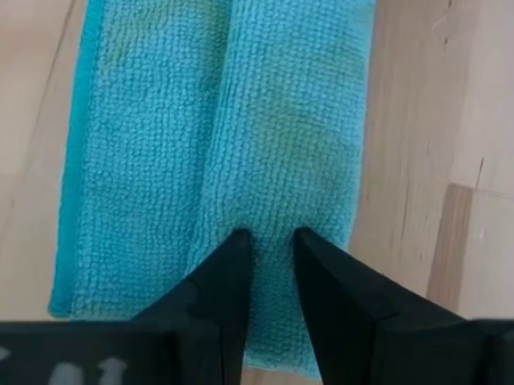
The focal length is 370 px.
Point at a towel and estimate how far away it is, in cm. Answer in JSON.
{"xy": [214, 141], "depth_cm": 9.4}
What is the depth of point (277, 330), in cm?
9.0
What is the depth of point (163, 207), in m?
0.095
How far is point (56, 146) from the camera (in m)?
0.118
